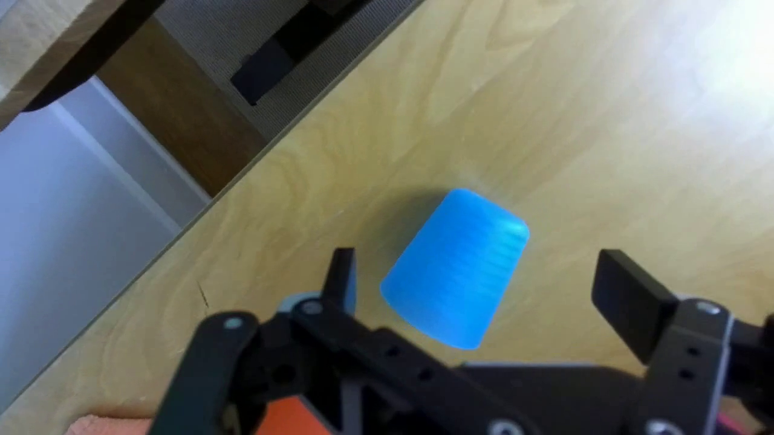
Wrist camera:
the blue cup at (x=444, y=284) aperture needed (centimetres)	6
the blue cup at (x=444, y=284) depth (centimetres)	26
